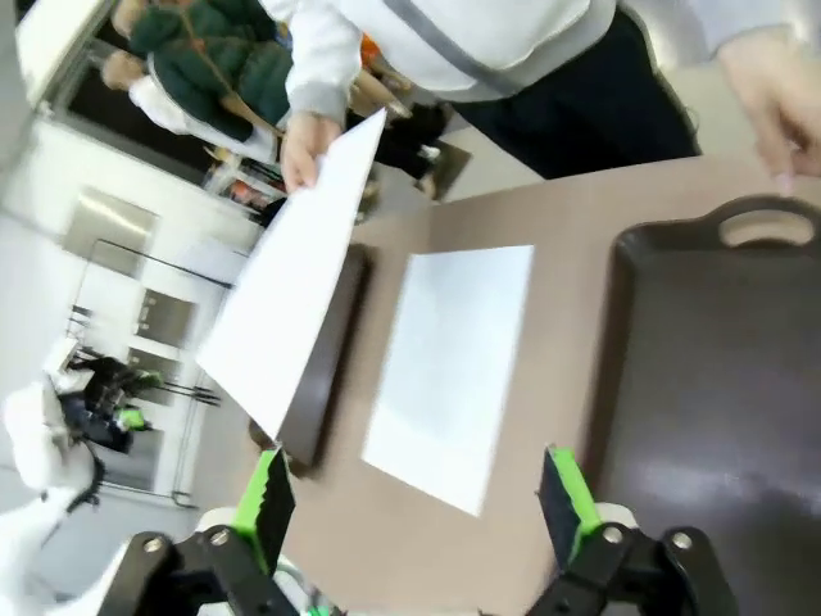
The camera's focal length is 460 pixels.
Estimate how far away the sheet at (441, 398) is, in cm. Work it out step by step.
True size: about 29.5 cm
Endpoints: (420, 489), (477, 250)
Apparent size = sqrt((477 - 420)^2 + (489 - 250)^2) = 246 px
Depth = focal length * true size / apparent size = 460 * 29.5 / 246 = 55.2 cm
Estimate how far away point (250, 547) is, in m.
0.097
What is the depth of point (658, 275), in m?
0.365
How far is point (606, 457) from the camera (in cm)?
35.5
